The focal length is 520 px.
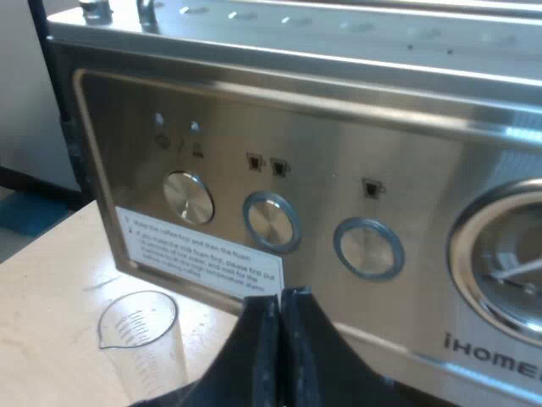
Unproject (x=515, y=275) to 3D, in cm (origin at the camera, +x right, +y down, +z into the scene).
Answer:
(5.6, 1.5, 12.5)

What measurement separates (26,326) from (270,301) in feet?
1.513

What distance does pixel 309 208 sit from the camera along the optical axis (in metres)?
0.144

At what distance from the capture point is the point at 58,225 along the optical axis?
624mm

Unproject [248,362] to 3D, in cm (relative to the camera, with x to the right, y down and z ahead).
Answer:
(-0.5, 2.4, 8.4)

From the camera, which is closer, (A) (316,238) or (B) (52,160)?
(A) (316,238)

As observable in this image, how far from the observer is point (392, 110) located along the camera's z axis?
0.387ft

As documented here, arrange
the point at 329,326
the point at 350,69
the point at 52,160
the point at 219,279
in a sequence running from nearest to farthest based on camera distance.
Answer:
the point at 329,326 < the point at 350,69 < the point at 219,279 < the point at 52,160

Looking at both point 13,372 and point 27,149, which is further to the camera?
point 27,149

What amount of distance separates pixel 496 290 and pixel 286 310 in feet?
0.189

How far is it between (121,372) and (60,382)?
0.131 m

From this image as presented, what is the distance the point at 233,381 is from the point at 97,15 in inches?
4.95

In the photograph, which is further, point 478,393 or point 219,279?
point 219,279

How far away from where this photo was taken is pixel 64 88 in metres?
0.171

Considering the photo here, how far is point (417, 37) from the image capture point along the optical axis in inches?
5.02

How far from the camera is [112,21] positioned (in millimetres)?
153

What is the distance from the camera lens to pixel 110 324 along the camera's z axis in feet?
1.144

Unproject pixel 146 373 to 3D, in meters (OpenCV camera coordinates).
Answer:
(-0.086, 0.105, 0.341)

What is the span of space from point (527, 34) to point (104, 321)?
1.001 feet

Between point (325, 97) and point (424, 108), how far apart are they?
0.024m

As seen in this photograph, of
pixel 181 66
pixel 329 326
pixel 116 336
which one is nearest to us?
pixel 329 326

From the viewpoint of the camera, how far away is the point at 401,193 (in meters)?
0.127

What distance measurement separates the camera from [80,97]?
169 millimetres
